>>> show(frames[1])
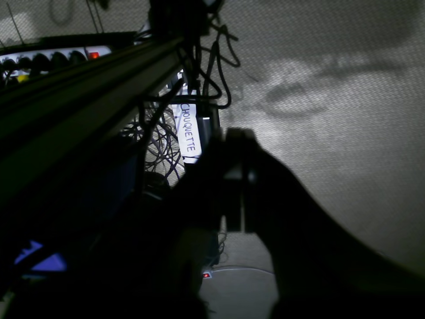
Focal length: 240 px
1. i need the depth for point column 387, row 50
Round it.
58 cm
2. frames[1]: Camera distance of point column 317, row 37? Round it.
59 cm
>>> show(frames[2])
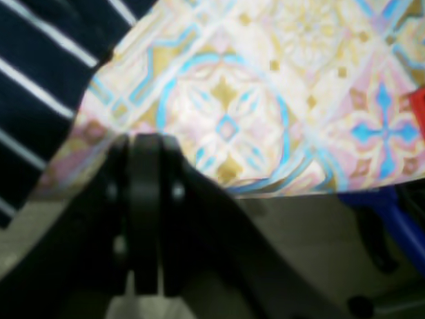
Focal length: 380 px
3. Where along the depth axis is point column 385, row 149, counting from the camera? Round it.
29 cm
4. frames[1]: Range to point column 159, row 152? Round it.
76 cm
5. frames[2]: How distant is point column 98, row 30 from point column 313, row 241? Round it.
113 cm
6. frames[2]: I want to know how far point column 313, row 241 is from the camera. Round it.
122 cm
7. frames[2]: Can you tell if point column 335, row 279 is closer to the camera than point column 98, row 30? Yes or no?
no
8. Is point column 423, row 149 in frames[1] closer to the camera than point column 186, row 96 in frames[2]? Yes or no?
no
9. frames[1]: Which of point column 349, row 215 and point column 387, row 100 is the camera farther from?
point column 349, row 215
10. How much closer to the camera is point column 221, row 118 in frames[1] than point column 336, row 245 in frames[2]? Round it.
54 cm
